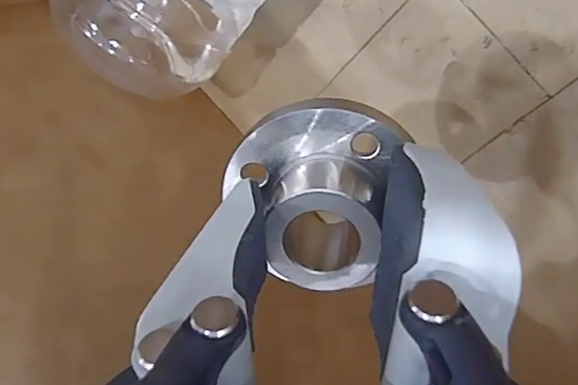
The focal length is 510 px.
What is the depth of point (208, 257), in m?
0.102
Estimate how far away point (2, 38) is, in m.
0.177
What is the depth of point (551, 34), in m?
0.169
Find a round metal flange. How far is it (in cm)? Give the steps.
Pixel: (322, 154)
Opposite edges: (284, 279), (333, 100)
Apparent size = √((333 − 284)² + (279 − 100)²) = 186 px
Actual size ≈ 4.6 cm
Depth = focal length × actual size ÷ apparent size = 510 × 4.6 ÷ 186 = 12.6 cm
